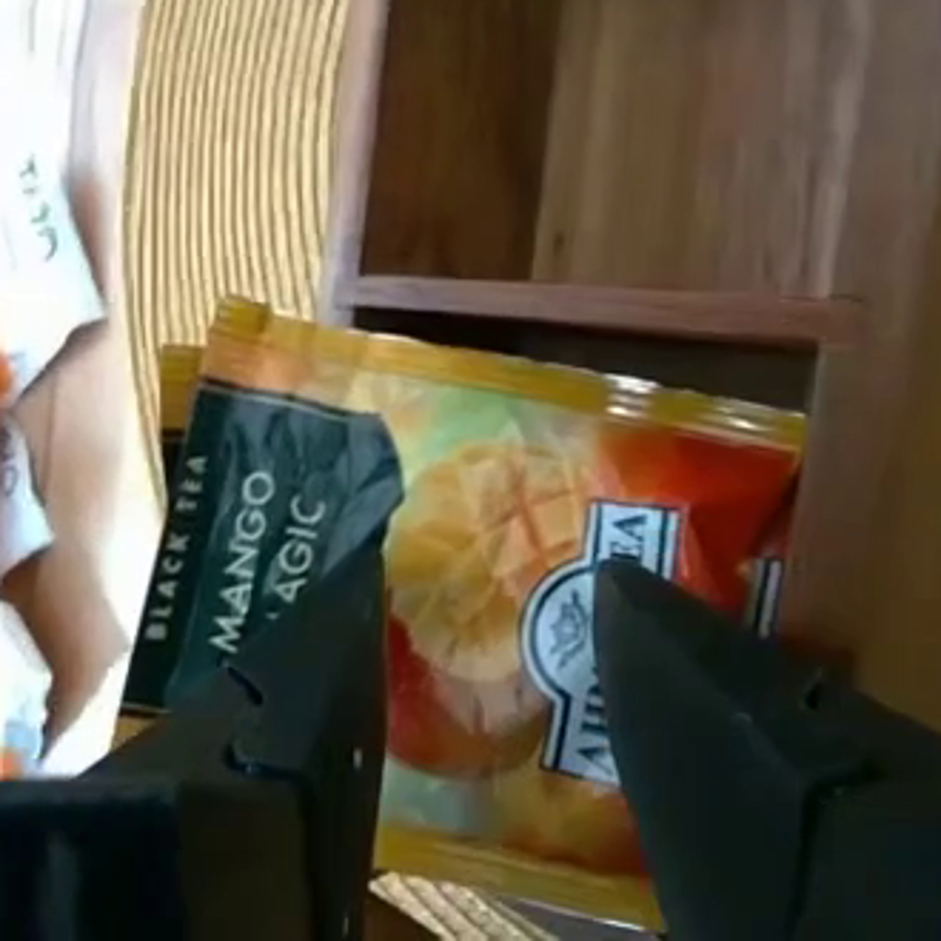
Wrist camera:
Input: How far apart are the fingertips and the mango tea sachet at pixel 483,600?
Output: Distance is 0.4 cm.
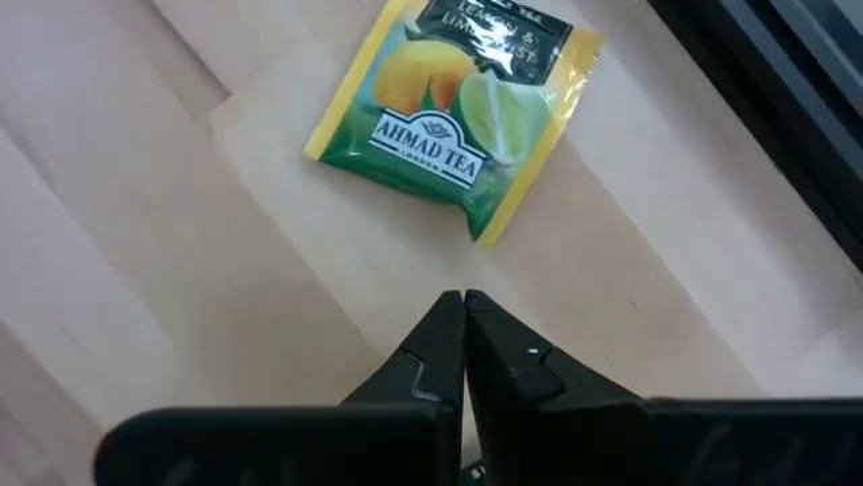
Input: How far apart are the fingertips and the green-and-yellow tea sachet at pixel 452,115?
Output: Distance is 5.9 cm.
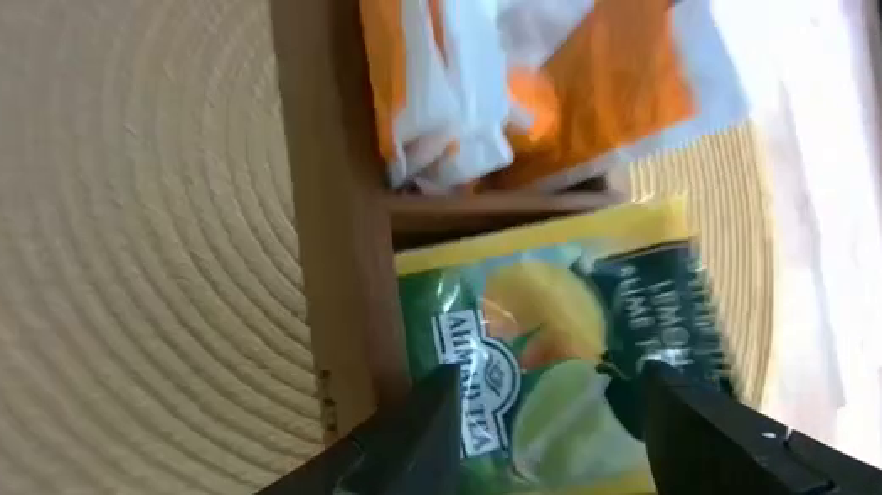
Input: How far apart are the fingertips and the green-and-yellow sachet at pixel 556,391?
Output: Distance is 0.7 cm.
